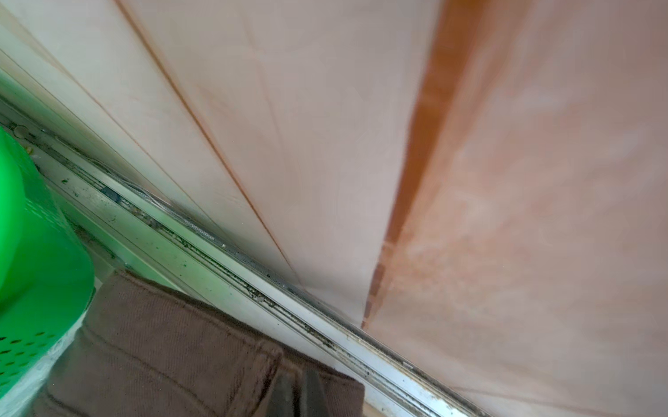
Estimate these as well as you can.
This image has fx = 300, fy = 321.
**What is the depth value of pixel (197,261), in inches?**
About 9.8 inches from the camera.

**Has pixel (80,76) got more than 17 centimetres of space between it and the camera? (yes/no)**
No

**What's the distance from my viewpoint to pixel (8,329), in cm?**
Close to 13.3 centimetres.

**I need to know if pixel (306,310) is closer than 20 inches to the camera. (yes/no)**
Yes

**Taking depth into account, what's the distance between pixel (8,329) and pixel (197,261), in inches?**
Just about 5.0 inches.

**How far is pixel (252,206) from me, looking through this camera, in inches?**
About 4.3 inches.

